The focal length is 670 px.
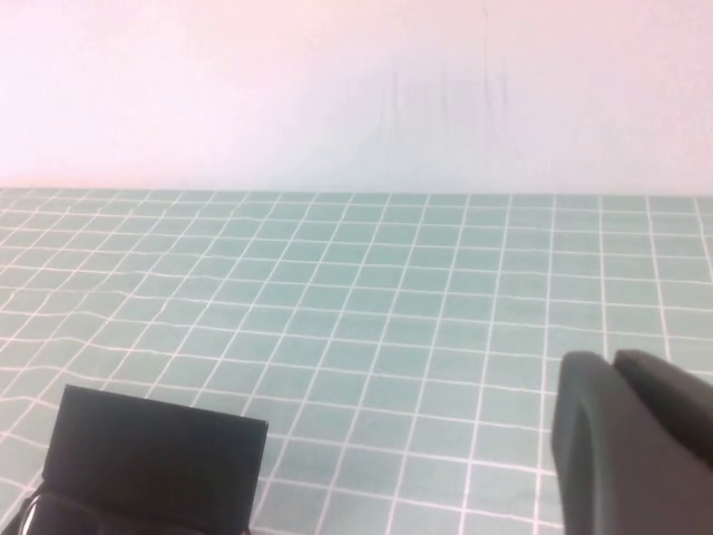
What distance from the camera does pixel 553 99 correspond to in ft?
2.444

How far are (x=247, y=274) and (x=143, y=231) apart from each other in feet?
0.607

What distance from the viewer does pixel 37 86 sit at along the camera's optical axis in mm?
914

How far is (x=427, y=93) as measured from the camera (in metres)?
0.777

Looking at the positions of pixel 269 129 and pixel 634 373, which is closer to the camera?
pixel 634 373

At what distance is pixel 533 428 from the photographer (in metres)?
0.513

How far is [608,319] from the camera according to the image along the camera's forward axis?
604mm

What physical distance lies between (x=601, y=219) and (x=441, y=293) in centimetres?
21.6

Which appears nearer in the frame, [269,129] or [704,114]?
[704,114]

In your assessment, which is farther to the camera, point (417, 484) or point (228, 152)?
point (228, 152)

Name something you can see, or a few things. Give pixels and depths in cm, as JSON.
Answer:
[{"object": "case", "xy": [157, 455], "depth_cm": 45.3}, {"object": "plain pale wall", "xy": [357, 90], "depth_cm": 79.8}]

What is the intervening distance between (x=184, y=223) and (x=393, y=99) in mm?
298

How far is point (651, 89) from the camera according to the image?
71.3cm

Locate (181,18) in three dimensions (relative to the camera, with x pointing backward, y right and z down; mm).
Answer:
(-808, -198, -307)

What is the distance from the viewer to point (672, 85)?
0.706 metres

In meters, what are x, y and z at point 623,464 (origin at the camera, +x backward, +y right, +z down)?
(-0.078, 0.032, 0.022)

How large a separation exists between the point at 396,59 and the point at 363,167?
142 millimetres

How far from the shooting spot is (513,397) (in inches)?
21.32
